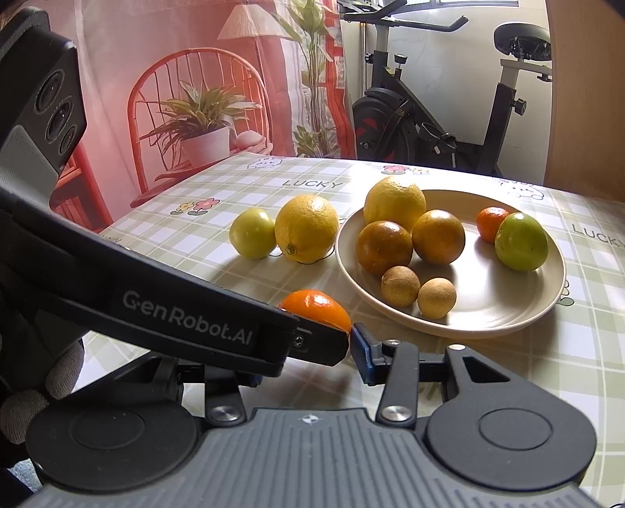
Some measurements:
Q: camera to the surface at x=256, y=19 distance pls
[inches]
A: Around 25 in
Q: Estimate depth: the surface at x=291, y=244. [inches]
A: Around 9 in
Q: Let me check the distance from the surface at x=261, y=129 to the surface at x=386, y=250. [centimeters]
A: Around 73 cm
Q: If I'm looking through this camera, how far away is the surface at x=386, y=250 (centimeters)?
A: Around 20 cm
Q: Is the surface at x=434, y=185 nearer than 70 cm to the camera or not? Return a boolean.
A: True
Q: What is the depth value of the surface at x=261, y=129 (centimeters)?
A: Around 80 cm
